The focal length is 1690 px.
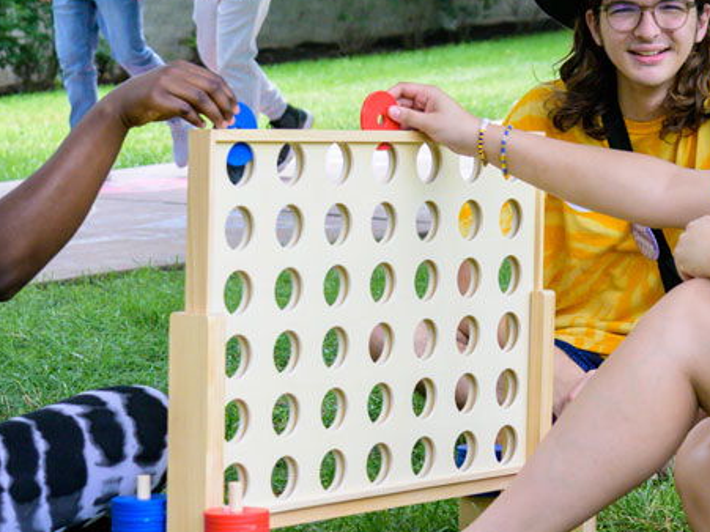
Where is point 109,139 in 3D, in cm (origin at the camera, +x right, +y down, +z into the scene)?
(-39, -20, 268)

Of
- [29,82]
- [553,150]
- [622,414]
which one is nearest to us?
[622,414]

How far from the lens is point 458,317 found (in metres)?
3.15

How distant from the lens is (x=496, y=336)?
10.6 feet

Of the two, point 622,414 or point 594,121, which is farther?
point 594,121

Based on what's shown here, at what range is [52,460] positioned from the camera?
2949 millimetres

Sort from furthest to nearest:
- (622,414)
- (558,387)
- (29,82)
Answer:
(29,82)
(558,387)
(622,414)

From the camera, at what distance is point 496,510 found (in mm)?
2684

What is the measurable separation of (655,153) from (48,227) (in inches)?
60.9

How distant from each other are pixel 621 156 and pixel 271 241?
682 mm

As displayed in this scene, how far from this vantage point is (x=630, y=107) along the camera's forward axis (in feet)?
12.2

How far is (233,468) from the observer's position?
114 inches

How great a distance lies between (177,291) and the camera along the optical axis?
564cm

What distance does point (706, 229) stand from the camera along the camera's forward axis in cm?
254

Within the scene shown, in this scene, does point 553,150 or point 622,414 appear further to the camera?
point 553,150

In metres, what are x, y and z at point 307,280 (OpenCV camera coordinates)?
(-0.08, 0.03, 2.91)

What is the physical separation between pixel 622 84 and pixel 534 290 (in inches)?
25.1

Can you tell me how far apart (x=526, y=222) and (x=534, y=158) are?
10.2 inches

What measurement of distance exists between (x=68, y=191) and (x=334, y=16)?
55.6 ft

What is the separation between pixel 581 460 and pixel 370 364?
0.53m

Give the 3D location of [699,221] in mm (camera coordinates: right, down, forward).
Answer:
(527, -69, 2580)

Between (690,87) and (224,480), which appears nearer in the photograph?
(224,480)

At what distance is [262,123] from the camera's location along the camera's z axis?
11001mm
